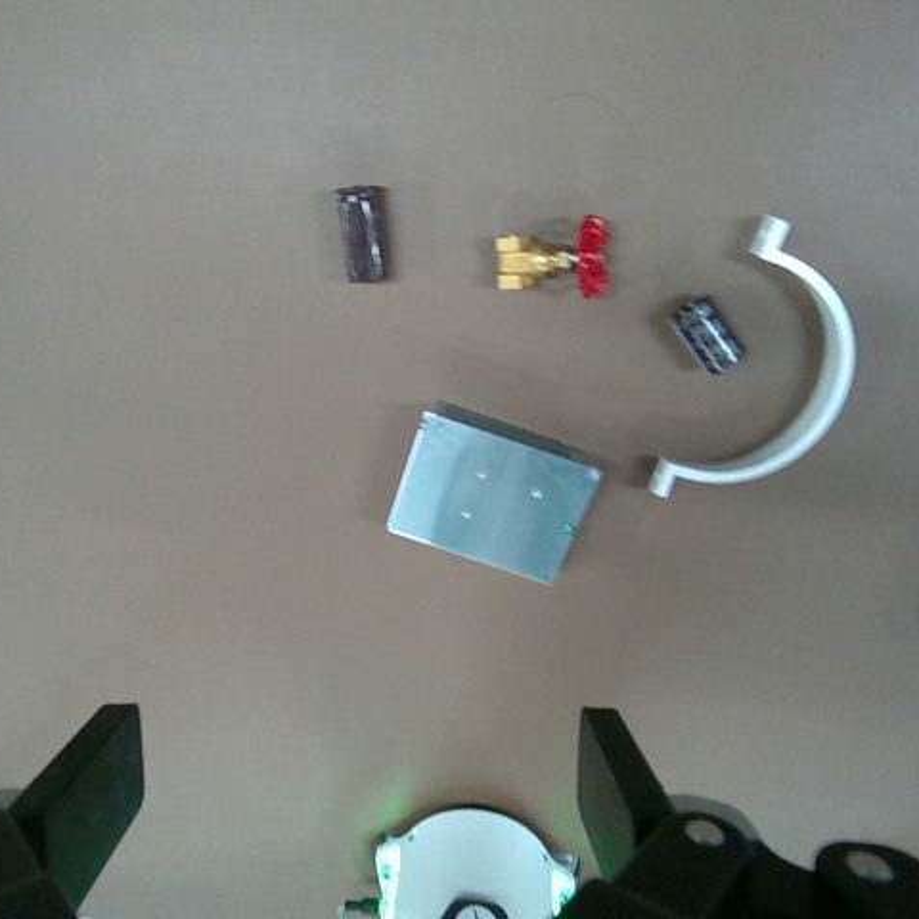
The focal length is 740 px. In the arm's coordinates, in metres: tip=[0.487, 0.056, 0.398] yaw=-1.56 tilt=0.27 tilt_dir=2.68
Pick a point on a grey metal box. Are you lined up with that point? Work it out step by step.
Grey metal box: at (491, 493)
Spot straight below the gripper: (459, 376)
Offset right in the image ≈ 0.025 m
Offset up in the image ≈ -0.078 m
Image right, in the arm's axes = (cos(yaw), sin(yaw)) = (cos(-1.56), sin(-1.56)) = (0.011, -1.000)
Image up, in the arm's axes = (-sin(yaw), cos(yaw)) = (1.000, 0.011)
Move = offset right × image right + offset up × image up = 0.025 × (0.011, -1.000) + (-0.078) × (1.000, 0.011) = (-0.078, -0.026) m
Goal = tip + move = (0.487, 0.056) + (-0.078, -0.026) = (0.409, 0.030) m
Length of the move = √((-0.078)² + (-0.026)²) = 0.082 m
Lined up (within 0.02 m)? 0.082 ≥ 0.02, so no
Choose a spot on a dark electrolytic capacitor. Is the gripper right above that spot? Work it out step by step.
Dark electrolytic capacitor: at (699, 326)
Spot straight below the gripper: (459, 376)
Offset right in the image ≈ 0.159 m
Offset up in the image ≈ 0.039 m
Image right, in the arm's axes = (cos(yaw), sin(yaw)) = (cos(-1.56), sin(-1.56)) = (0.011, -1.000)
Image up, in the arm's axes = (-sin(yaw), cos(yaw)) = (1.000, 0.011)
Move = offset right × image right + offset up × image up = 0.159 × (0.011, -1.000) + 0.039 × (1.000, 0.011) = (0.041, -0.159) m
Goal = tip + move = (0.487, 0.056) + (0.041, -0.159) = (0.528, -0.103) m
Length of the move = √(0.041² + (-0.159)²) = 0.164 m
Lined up (within 0.02 m)? 0.164 ≥ 0.02, so no
